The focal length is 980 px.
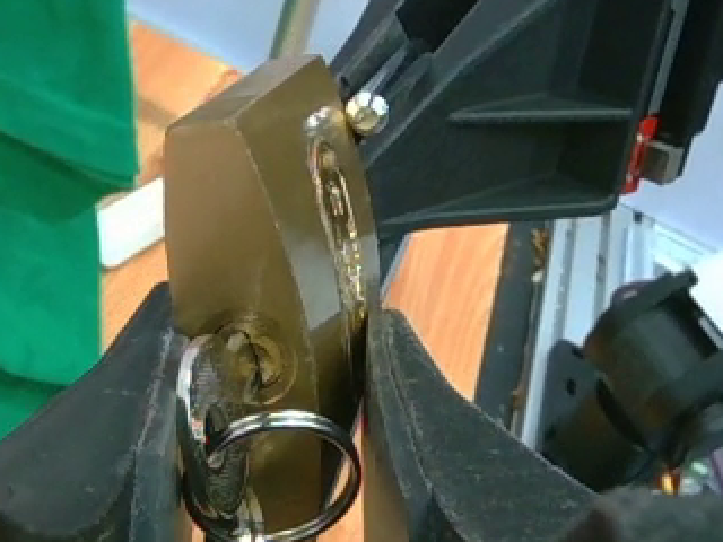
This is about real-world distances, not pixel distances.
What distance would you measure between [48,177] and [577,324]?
1.495ft

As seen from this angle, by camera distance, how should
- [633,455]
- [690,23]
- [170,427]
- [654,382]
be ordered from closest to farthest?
[170,427] → [690,23] → [654,382] → [633,455]

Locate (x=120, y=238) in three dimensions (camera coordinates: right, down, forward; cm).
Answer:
(-15.0, -2.1, 59.6)

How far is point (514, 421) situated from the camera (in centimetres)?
9.9

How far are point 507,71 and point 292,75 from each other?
0.09 metres

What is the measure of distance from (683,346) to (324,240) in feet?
1.44

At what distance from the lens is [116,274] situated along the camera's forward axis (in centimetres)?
59.6

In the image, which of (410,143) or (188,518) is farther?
(410,143)

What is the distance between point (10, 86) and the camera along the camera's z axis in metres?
0.34

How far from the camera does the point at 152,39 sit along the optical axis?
780 millimetres

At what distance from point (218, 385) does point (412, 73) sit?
99mm

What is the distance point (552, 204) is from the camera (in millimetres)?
226

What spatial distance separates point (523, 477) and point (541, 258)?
71.3 centimetres

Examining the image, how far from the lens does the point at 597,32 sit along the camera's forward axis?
218 mm

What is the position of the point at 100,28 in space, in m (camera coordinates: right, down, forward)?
(-0.094, -0.087, 0.339)

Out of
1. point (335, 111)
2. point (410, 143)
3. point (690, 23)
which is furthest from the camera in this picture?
point (690, 23)

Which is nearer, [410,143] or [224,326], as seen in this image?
[224,326]

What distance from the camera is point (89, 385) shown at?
10.7 centimetres

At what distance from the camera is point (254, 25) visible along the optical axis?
2.791ft

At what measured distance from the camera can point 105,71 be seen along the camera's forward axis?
0.35 meters

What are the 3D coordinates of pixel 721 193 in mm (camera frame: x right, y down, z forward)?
(306, -68, 850)

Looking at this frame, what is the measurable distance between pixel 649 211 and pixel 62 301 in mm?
547

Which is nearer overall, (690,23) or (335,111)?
(335,111)
